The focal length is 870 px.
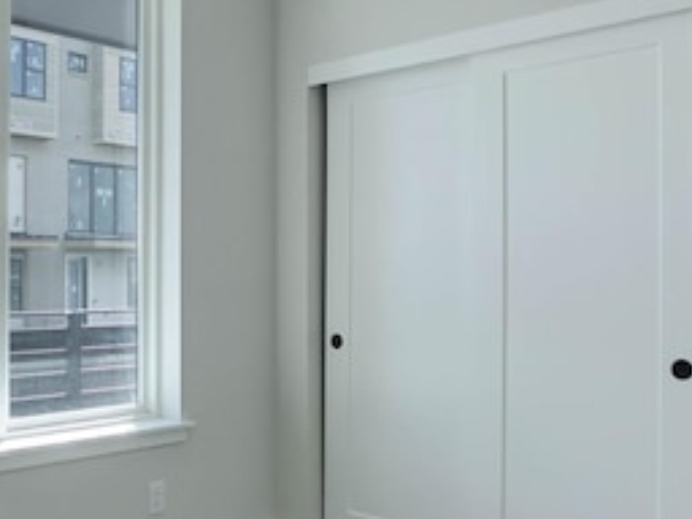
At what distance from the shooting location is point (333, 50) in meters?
3.83

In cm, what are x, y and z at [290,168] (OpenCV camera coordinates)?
(-26, -40, 396)

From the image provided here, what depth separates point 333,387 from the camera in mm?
3919

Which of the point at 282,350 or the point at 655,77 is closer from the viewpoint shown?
the point at 655,77

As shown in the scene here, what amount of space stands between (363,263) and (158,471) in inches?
48.8

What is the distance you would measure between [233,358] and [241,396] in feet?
0.58

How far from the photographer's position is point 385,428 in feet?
12.3

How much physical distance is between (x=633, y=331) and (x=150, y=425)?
71.0 inches

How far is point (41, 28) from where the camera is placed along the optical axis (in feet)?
10.6

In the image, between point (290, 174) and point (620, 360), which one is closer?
point (620, 360)

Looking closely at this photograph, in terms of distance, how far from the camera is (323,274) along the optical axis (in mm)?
3983

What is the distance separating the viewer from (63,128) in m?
3.29

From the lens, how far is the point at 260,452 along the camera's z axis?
3.91 meters

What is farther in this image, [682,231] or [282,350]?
[282,350]

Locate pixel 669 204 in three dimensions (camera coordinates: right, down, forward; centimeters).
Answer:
(100, -17, 300)

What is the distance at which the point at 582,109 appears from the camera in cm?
317

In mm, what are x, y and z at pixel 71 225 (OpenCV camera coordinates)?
(-1082, -133, 3315)

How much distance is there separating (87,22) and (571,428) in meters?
2.38

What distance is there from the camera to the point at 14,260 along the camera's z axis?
3.07 m

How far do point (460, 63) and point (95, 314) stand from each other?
68.5 inches

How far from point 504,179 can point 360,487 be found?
4.77ft
